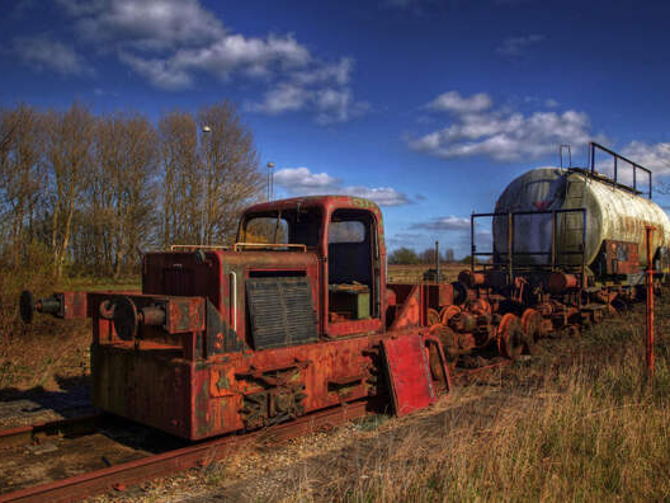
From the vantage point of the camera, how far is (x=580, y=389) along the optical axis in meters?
6.34

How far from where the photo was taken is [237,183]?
2488 cm

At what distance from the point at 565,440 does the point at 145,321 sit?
3.93m

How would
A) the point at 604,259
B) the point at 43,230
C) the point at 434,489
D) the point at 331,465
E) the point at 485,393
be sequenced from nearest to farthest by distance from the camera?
the point at 434,489 < the point at 331,465 < the point at 485,393 < the point at 604,259 < the point at 43,230

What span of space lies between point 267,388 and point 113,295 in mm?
1819

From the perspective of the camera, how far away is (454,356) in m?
8.16

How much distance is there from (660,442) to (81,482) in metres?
5.03

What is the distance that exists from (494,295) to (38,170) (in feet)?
72.5

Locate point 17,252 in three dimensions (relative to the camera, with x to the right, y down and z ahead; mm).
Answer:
(-6169, 13, 10194)

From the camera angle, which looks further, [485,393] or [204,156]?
[204,156]

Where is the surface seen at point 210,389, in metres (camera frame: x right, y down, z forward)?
(-1.12, 1.24, 4.65)

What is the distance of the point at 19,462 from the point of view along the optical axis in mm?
4855

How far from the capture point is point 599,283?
39.6ft

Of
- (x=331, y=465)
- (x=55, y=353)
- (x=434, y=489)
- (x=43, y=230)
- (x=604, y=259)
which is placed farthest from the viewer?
(x=43, y=230)

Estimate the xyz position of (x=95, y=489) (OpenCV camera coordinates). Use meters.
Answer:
(-1.86, 1.85, 4.05)

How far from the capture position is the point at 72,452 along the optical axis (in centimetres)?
515

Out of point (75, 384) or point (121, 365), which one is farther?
point (75, 384)

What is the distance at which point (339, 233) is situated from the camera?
6.86m

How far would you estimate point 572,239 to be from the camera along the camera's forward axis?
12.0 metres

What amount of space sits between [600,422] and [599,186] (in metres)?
9.53

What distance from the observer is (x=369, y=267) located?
656 centimetres

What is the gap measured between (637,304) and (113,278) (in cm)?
2144
